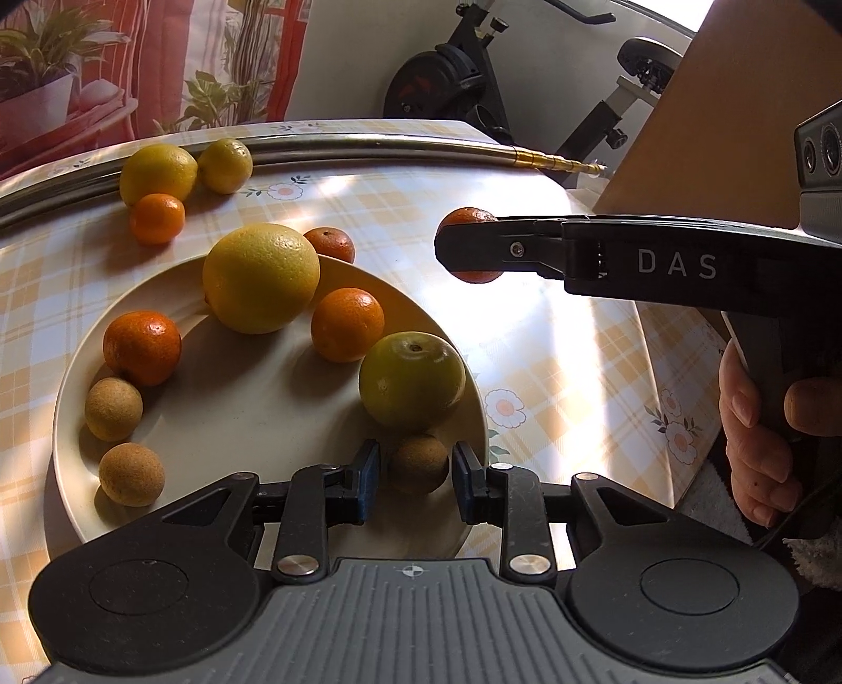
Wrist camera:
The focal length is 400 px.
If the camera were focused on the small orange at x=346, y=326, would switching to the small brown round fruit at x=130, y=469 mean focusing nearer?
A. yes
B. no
A
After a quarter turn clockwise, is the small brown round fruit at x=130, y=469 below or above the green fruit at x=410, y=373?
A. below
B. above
B
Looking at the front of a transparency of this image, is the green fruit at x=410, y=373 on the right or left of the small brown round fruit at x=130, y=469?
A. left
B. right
B
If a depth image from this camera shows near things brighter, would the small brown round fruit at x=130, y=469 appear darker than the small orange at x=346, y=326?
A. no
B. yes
A
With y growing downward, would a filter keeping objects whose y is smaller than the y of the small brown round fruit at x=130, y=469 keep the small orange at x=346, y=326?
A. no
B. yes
B
